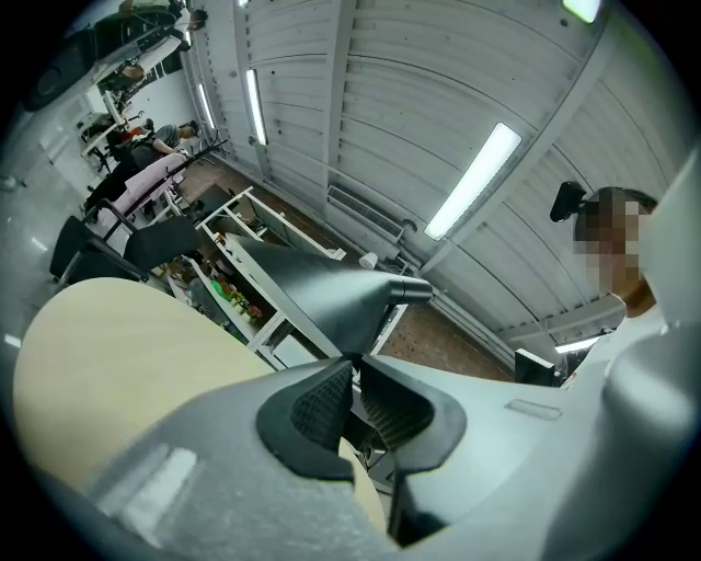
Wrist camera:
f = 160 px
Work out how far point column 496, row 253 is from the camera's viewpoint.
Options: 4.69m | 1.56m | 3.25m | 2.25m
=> 1.56m
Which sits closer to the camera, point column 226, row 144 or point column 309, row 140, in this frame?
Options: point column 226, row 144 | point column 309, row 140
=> point column 309, row 140
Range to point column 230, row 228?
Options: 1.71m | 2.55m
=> 2.55m
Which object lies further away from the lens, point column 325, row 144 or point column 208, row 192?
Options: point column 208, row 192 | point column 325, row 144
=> point column 208, row 192
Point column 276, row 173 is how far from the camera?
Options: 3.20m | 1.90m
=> 3.20m
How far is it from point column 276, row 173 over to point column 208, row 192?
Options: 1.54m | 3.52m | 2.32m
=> 1.54m
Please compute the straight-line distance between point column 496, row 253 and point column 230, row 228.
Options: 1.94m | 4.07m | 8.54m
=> 4.07m
